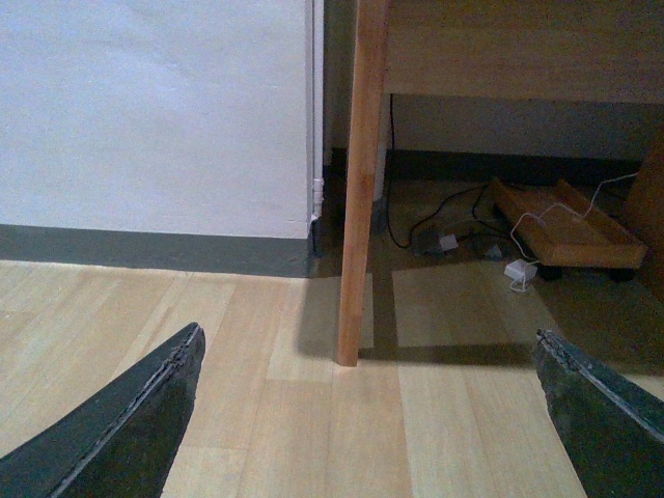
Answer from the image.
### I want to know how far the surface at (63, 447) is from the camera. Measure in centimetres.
around 6.2 cm

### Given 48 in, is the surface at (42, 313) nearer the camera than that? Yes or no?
yes

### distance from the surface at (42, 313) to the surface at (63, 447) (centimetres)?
around 103.8 cm

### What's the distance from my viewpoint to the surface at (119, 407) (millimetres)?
around 71 mm

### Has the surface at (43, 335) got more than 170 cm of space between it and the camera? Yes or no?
no

